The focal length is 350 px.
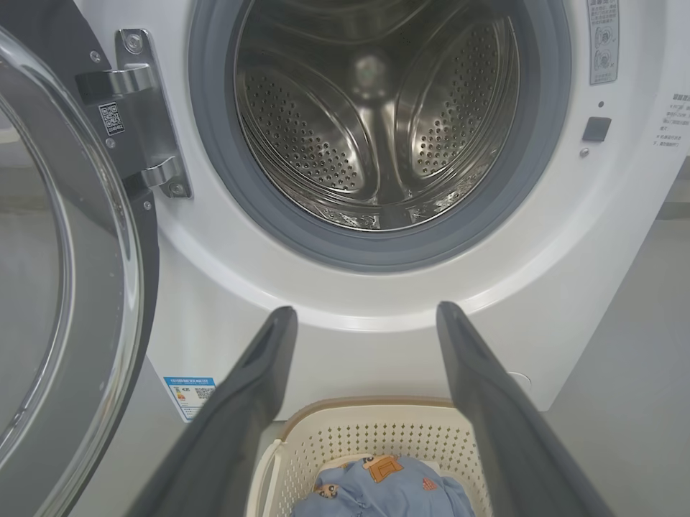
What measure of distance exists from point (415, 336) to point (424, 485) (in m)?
0.16

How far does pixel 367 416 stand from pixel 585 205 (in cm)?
34.7

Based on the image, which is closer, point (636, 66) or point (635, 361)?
point (636, 66)

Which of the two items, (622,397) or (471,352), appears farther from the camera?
(622,397)

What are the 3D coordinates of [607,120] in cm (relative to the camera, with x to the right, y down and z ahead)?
(23.3, -12.3, 29.6)

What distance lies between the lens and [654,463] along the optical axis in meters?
0.48

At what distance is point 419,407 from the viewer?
44.4cm

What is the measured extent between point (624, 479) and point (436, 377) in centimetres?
30.5

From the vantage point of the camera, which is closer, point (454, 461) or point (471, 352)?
point (471, 352)

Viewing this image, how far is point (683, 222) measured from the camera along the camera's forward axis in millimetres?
1092

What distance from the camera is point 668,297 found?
776mm

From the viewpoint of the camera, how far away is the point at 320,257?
0.39 m

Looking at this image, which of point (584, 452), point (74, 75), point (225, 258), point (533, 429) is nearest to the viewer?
point (533, 429)

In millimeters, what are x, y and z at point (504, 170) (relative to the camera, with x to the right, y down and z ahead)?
(156, -86, 340)

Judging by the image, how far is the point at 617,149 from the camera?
1.011ft

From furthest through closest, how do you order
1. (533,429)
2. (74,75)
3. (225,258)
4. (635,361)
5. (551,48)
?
(635,361)
(225,258)
(551,48)
(74,75)
(533,429)

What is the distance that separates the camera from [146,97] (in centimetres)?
27.8

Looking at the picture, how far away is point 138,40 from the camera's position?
0.27 metres

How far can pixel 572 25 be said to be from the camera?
25.8 centimetres

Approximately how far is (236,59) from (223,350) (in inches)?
12.52

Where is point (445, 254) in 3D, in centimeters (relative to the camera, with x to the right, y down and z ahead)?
(10.8, -0.4, 38.6)

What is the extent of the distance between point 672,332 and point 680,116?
632 mm

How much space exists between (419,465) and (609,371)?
43.2cm
